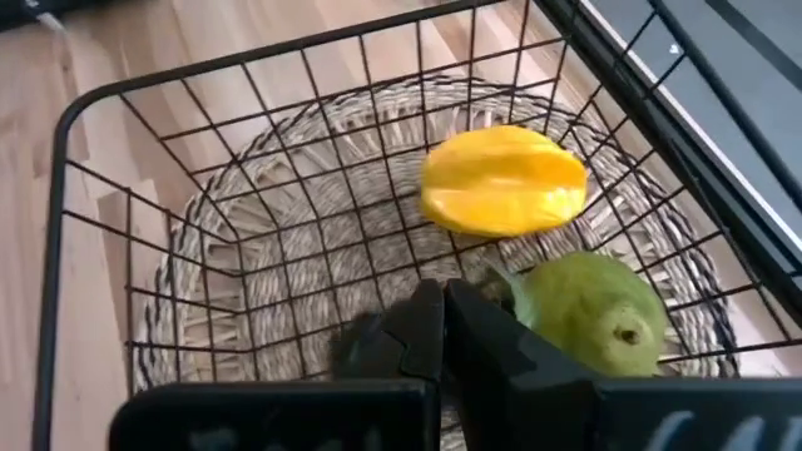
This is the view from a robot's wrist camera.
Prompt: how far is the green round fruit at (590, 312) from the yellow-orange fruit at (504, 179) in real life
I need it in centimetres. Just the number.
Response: 9.1

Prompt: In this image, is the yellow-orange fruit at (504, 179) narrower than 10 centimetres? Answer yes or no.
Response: Yes.

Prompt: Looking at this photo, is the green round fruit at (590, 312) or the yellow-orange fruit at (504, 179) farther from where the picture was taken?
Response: yellow-orange fruit

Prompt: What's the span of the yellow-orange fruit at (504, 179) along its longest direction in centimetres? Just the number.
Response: 9.8

